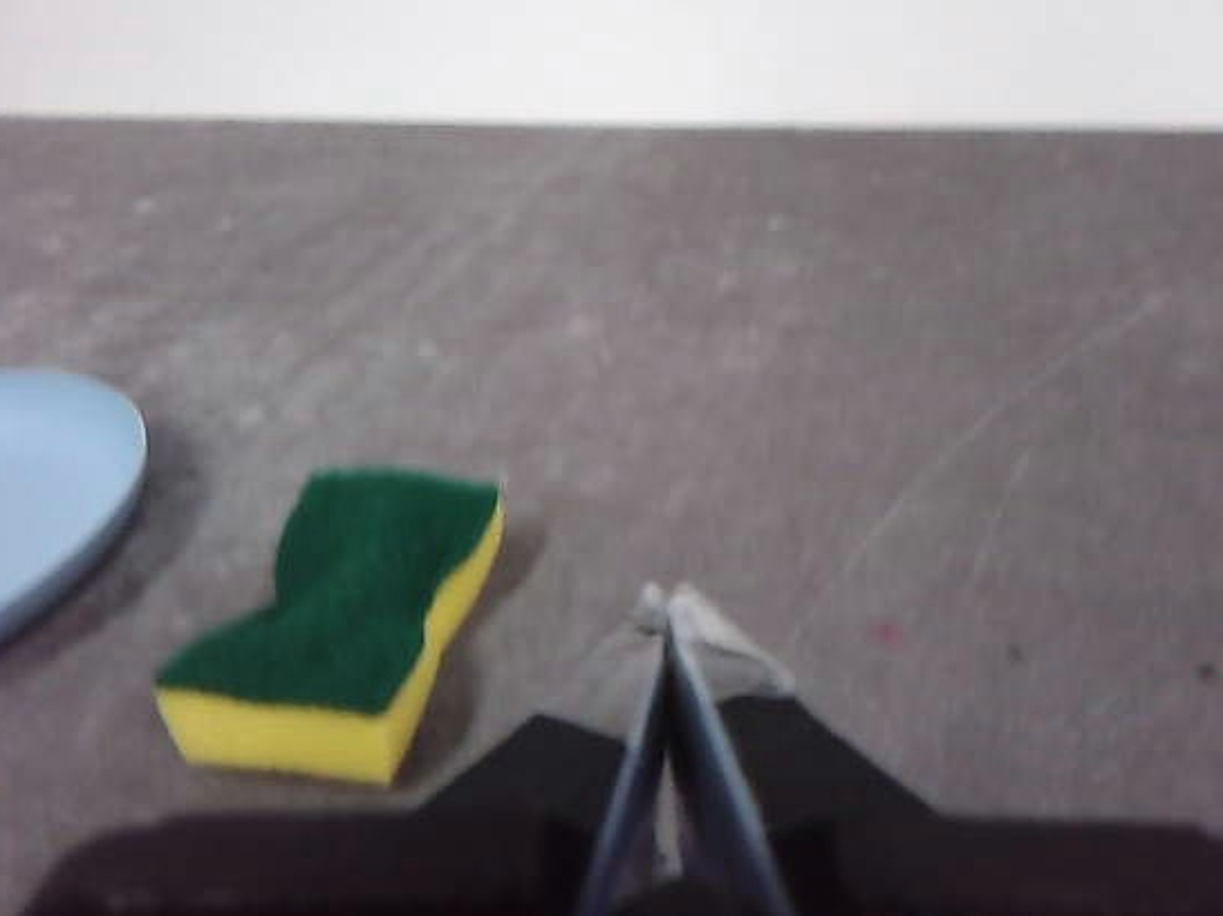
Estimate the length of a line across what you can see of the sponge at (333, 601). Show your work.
Physical span ≈ 10.0 cm
Opposite edges: (256, 769), (396, 468)
Apparent span = √((396 − 256)² + (769 − 468)²) = 332 px
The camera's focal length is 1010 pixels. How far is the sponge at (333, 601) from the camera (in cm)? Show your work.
Distance from the camera = focal length × physical span / apparent span = 1010 × 10.0 / 332 = 30.4 cm
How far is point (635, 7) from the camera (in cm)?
74.5
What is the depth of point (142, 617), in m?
0.337
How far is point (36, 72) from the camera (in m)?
0.881
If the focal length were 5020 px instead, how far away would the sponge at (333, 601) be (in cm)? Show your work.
Distance from the camera = focal length × physical span / apparent span = 5020 × 10.0 / 332 = 151.2 cm
